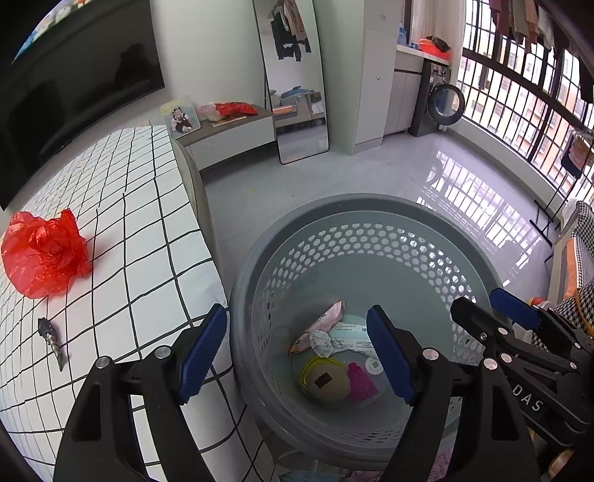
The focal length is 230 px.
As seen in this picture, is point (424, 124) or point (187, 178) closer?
point (187, 178)

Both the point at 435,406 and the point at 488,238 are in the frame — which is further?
the point at 488,238

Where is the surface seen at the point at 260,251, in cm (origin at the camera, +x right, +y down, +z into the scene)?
(-3.2, 0.3, 19.2)

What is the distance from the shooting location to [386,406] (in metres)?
0.27

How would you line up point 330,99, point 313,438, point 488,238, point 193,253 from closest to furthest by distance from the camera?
point 313,438, point 193,253, point 488,238, point 330,99

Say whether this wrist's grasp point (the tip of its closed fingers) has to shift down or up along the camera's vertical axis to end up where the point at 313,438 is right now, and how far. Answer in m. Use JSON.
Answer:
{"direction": "down", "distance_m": 0.079}

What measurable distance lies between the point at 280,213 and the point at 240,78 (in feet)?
3.03

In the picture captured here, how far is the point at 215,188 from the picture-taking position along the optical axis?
135.1 cm

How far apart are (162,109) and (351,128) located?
1.24m

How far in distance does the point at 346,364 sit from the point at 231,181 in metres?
1.32

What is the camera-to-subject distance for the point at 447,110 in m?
1.67

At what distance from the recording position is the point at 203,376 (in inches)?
2.97

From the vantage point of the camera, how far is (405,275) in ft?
0.95

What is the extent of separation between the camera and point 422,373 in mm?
62

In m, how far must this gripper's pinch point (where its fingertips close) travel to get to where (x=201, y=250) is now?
0.09

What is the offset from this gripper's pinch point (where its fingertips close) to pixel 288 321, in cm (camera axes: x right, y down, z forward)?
(-1.2, 6.7, 17.6)

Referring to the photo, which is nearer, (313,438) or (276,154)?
(313,438)

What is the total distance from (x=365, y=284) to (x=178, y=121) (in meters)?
1.33

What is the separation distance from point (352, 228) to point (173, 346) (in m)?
0.23

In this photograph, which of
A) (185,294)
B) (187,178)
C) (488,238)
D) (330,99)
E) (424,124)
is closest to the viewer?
(185,294)

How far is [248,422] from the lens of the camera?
0.413 ft

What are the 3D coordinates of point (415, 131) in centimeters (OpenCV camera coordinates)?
(115.2, -114.1, 178.5)

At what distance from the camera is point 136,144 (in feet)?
1.03

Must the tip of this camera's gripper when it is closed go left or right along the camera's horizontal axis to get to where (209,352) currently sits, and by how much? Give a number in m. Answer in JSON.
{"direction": "left", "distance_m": 0.038}

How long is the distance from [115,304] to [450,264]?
33.9 centimetres

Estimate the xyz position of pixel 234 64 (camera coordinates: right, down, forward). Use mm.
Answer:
(-381, -1119, 1009)

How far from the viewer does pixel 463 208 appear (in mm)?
1249
